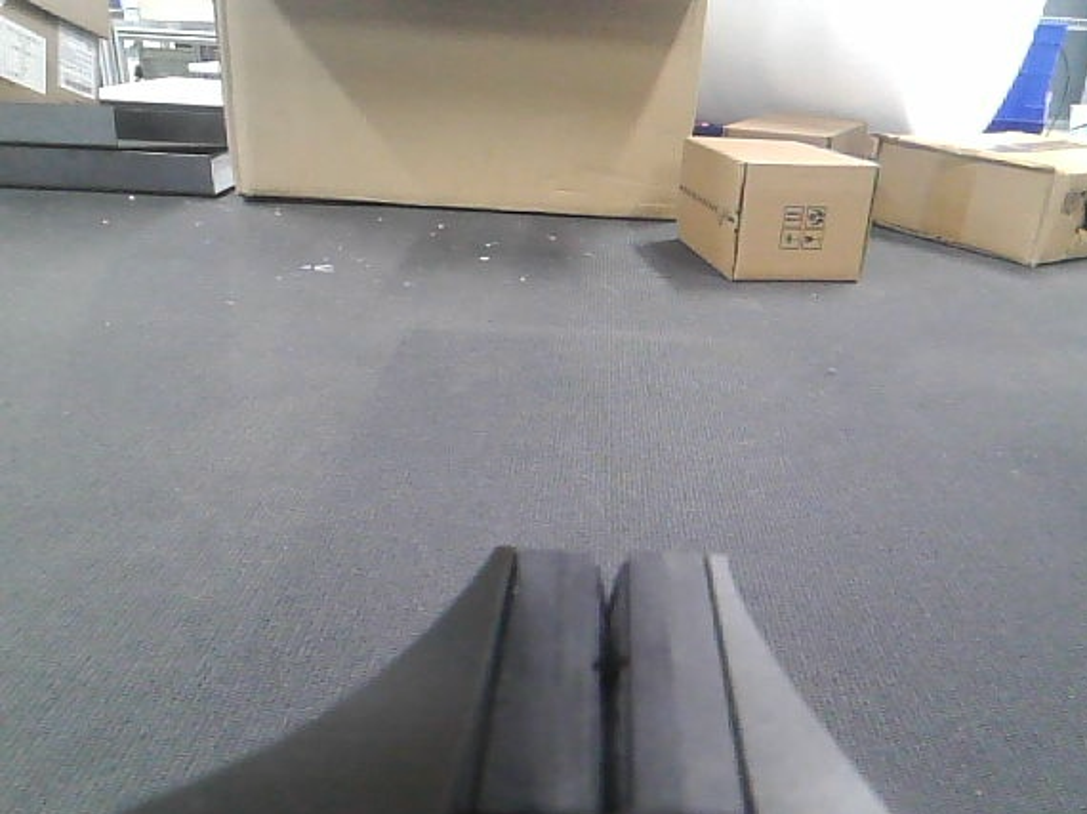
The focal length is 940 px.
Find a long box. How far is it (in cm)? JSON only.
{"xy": [769, 208], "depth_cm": 74.2}
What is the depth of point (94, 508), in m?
0.392
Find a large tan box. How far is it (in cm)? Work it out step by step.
Location: (548, 105)
Opposite edges: (229, 108), (693, 108)
Apparent size = 693 − 229 = 464 px
True size ≈ 44.2 cm
Distance = focal length × true size ÷ apparent size = 940 × 44.2 ÷ 464 = 89.5 cm
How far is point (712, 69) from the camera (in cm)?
109.8
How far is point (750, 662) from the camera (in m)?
0.095
